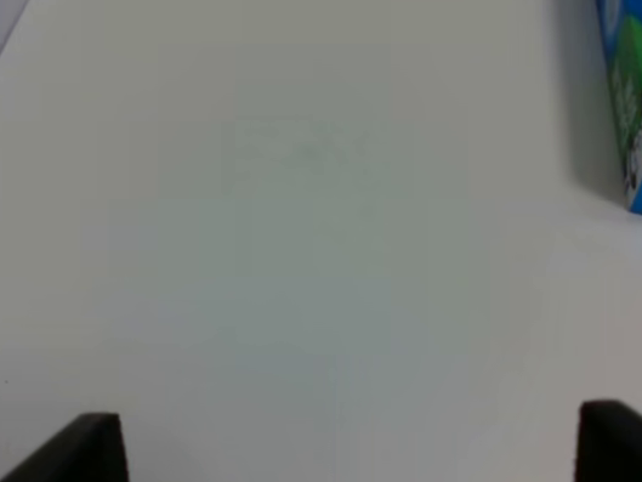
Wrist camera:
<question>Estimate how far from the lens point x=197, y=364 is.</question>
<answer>Point x=197, y=364 sits 38.1 cm from the camera.</answer>
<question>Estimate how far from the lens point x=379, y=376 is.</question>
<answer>Point x=379, y=376 sits 37.8 cm from the camera.</answer>
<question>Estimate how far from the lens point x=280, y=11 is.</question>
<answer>Point x=280, y=11 sits 55.8 cm from the camera.</answer>
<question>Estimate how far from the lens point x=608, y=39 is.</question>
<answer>Point x=608, y=39 sits 51.4 cm from the camera.</answer>
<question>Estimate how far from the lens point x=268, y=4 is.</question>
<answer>Point x=268, y=4 sits 56.3 cm from the camera.</answer>
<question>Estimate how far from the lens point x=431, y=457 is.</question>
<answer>Point x=431, y=457 sits 35.2 cm from the camera.</answer>
